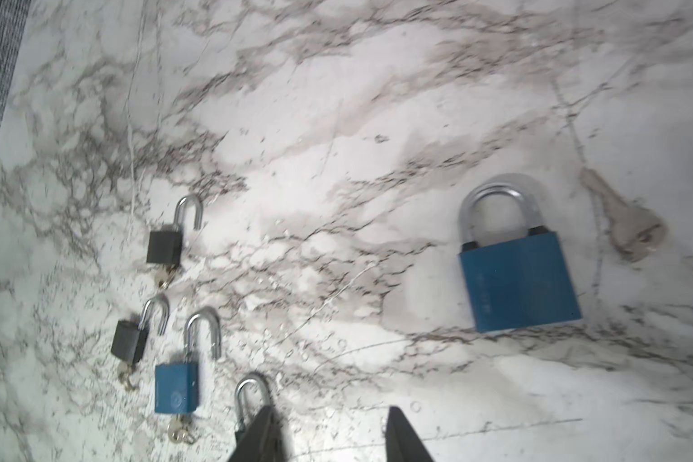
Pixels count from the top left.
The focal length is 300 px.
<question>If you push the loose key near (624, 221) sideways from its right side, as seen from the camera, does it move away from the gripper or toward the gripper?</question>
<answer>toward the gripper</answer>
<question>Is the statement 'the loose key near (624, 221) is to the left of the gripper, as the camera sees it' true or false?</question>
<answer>false</answer>
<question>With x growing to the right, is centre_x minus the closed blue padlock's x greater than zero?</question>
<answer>no</answer>
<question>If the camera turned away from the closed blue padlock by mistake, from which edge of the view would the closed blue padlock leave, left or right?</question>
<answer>right</answer>
